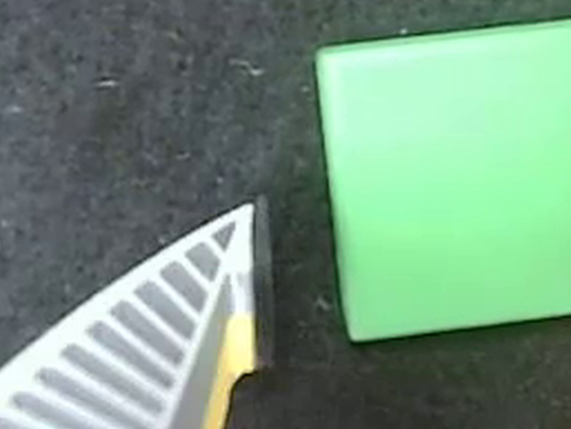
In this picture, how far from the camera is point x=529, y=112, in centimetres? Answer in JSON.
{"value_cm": 12.4}

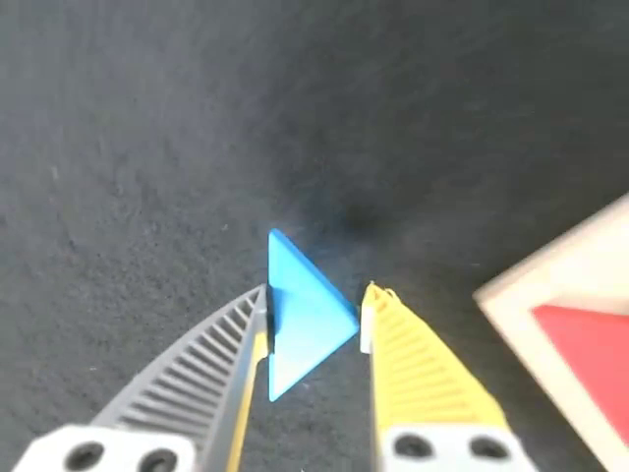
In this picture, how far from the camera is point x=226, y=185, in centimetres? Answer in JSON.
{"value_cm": 15.1}

